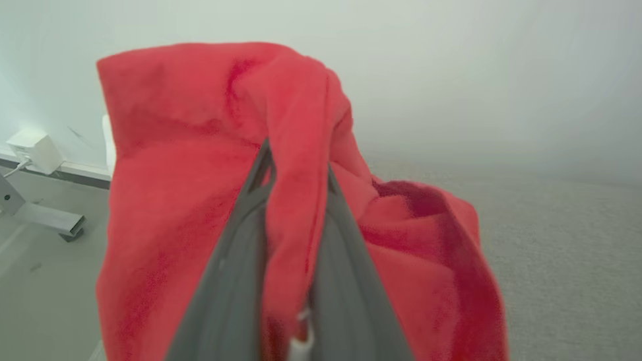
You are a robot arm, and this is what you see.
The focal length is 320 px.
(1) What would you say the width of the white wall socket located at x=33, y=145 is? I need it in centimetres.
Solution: It's about 11.2 cm across.
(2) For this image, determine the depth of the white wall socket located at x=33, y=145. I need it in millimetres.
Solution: Somewhere near 677 mm.
